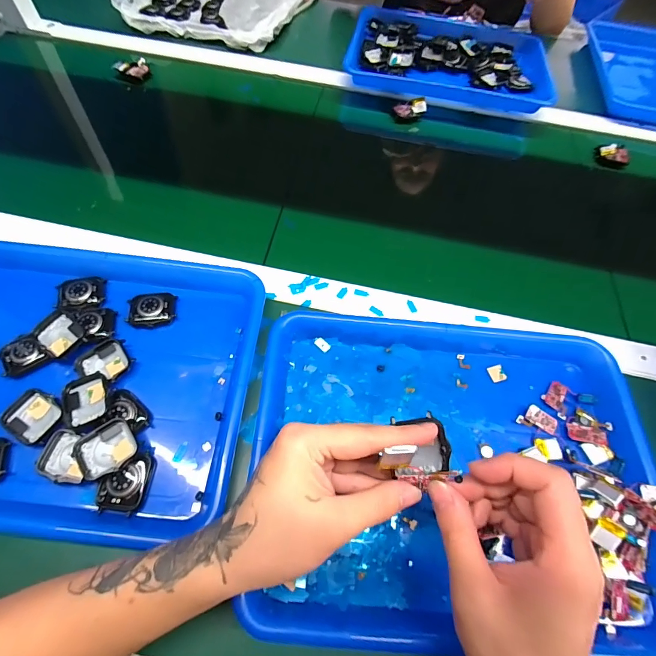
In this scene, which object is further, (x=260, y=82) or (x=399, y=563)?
(x=260, y=82)

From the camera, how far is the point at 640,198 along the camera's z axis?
115.5 cm

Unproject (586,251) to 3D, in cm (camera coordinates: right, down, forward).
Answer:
(90.2, -26.7, 131.1)

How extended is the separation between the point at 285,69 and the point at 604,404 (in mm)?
641

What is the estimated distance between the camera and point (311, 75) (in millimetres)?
589

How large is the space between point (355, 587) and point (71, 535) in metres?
0.224

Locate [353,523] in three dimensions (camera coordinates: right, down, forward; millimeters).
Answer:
(13, 109, 204)

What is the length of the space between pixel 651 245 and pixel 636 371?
3.420 ft

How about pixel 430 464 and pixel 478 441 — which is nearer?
pixel 430 464

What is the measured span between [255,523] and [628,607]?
289 millimetres

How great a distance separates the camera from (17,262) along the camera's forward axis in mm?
398

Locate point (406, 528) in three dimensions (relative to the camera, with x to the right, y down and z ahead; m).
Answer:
(0.062, 0.160, 0.293)

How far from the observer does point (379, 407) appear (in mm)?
336

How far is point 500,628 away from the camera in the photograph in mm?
183

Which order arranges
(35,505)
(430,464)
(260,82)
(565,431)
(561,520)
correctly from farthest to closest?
(260,82) > (565,431) > (35,505) > (430,464) > (561,520)

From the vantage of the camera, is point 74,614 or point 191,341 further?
point 191,341

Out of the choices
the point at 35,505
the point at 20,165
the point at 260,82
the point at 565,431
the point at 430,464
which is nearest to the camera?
the point at 430,464

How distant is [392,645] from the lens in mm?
261

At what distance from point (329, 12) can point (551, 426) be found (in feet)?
2.791

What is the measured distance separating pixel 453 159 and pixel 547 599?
4.896 ft

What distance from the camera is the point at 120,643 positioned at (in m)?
0.204

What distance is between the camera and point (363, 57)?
58.9 centimetres

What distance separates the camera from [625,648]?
27.8 cm
